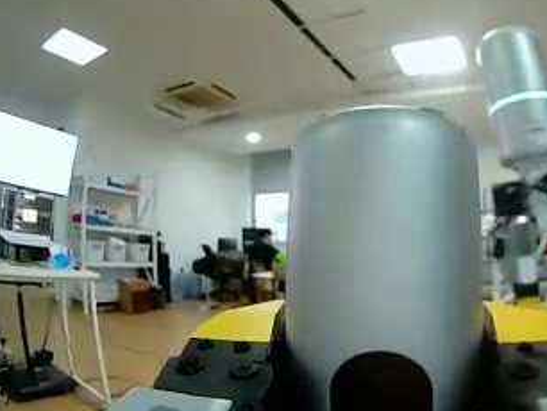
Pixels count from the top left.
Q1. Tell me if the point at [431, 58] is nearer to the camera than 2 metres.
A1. No

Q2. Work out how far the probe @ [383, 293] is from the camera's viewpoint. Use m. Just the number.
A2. 0.07

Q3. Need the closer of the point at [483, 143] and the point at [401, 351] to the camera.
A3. point at [401, 351]

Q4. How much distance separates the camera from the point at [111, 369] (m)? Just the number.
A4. 2.35

